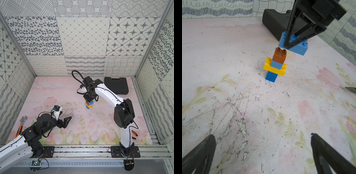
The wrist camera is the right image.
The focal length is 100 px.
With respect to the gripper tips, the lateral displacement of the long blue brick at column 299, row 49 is 8.2 centimeters to the right.
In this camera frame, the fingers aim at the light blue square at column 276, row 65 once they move up.
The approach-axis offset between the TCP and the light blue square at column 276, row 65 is 20.0 centimeters.
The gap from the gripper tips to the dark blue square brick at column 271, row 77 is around 22.7 centimeters.
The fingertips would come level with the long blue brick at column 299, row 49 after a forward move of 17.0 centimeters.
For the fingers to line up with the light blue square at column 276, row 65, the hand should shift 3.7 centimeters to the right.
